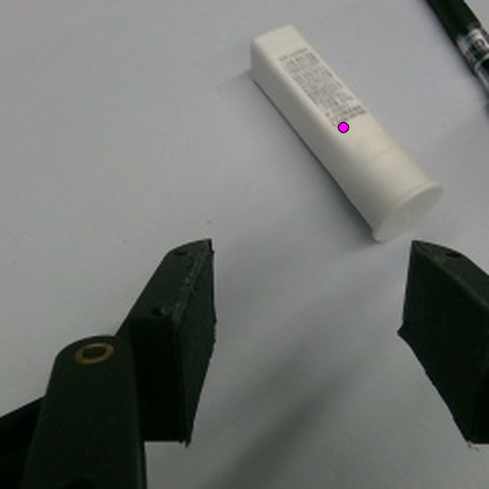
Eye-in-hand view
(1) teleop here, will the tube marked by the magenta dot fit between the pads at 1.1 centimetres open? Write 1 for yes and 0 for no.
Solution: 0
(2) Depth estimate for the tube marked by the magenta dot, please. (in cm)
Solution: 14.8
